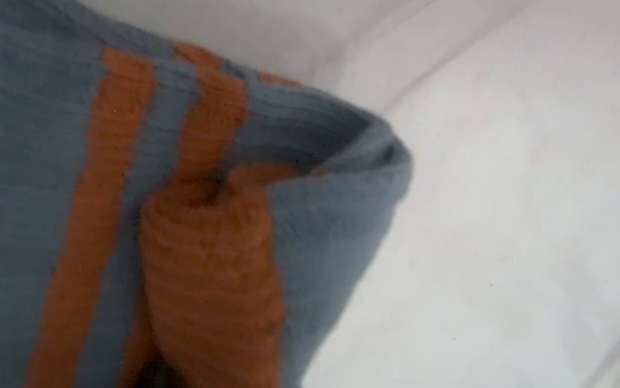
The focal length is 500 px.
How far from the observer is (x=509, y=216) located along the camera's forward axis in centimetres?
19.5

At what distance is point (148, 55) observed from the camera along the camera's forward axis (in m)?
0.08

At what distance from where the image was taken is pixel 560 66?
18.2 centimetres

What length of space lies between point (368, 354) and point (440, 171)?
0.184 feet

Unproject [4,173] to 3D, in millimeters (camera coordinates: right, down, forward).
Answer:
(-46, -3, 68)

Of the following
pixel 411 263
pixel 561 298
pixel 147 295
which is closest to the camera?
pixel 147 295

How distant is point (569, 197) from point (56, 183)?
0.20 m

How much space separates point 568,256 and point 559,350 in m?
0.06

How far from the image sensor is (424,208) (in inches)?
6.20

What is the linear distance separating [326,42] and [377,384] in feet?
0.36

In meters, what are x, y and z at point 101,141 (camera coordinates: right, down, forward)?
(-0.034, -0.008, 0.076)

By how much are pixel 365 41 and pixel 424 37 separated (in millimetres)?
22

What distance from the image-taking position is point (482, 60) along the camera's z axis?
0.15 metres

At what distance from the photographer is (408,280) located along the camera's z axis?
16.6 centimetres

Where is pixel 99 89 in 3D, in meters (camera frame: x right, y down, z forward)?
(-0.033, -0.015, 0.072)

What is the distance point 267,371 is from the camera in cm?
8.2

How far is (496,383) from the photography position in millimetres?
242

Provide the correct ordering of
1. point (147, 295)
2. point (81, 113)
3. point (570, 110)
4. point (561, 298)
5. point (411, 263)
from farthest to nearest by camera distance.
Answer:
1. point (561, 298)
2. point (570, 110)
3. point (411, 263)
4. point (147, 295)
5. point (81, 113)

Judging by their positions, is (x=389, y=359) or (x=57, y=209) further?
(x=389, y=359)

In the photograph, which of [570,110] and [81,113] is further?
[570,110]

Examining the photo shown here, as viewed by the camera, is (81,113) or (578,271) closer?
(81,113)

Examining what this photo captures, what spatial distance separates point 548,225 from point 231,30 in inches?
6.73

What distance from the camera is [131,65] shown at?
0.241 feet
